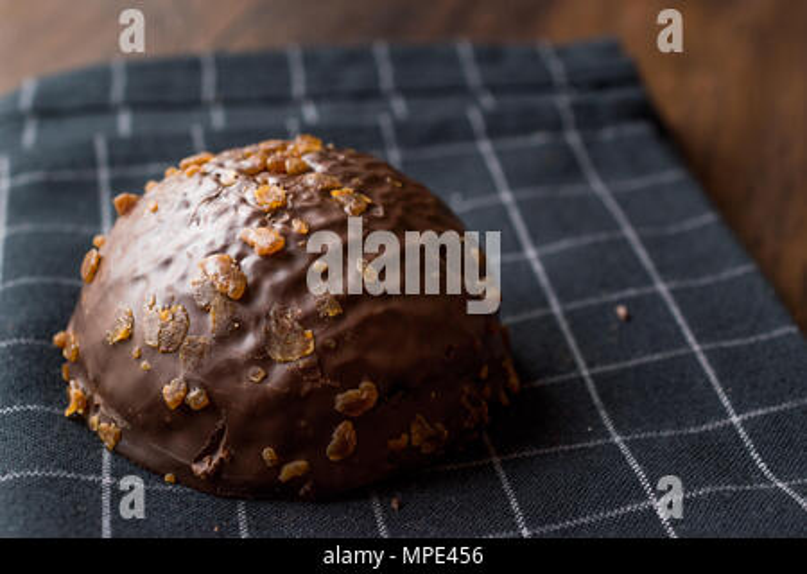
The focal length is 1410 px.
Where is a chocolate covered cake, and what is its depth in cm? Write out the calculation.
Position in the image: (262, 338)
Edges: (83, 295), (513, 373)
Size in pixels = √((513 - 83)² + (373 - 295)²) = 437 px
Actual size ≈ 9.6 cm
Distance from the camera = focal length × actual size / size in pixels = 1410 × 9.6 / 437 = 31.0 cm
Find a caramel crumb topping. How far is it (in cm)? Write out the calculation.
Position in the image: (287, 336)
Edges: (273, 307), (298, 357)
Size in pixels = √((298 - 273)² + (357 - 307)²) = 56 px
Actual size ≈ 1.2 cm
Distance from the camera = focal length × actual size / size in pixels = 1410 × 1.2 / 56 = 30.2 cm
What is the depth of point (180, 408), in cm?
30.6
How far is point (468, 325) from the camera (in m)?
0.321
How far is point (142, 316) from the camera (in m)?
0.311
